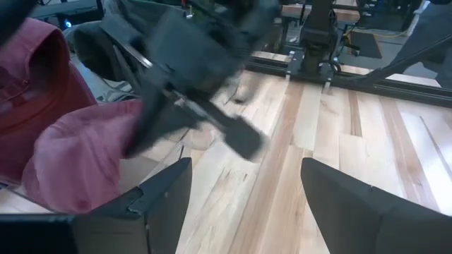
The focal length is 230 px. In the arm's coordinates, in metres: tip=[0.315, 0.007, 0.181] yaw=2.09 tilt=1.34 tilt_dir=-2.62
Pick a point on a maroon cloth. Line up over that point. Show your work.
Maroon cloth: at (44, 91)
Spot straight below the gripper: below the image
Offset right in the image ≈ -0.274 m
Offset up in the image ≈ 0.219 m
Image right, in the arm's axes = (cos(yaw), sin(yaw)) = (cos(2.09), sin(2.09)) = (-0.496, 0.868)
Image up, in the arm's axes = (-sin(yaw), cos(yaw)) = (-0.868, -0.496)
Move = offset right × image right + offset up × image up = -0.274 × (-0.496, 0.868) + 0.219 × (-0.868, -0.496) = (-0.054, -0.346) m
New position = tip + move = (0.315, 0.007) + (-0.054, -0.346) = (0.261, -0.339) m
Length of the move = √((-0.054)² + (-0.346)²) = 0.350 m
Lined up already (within 0.02 m)? 0.350 ≥ 0.02, so no
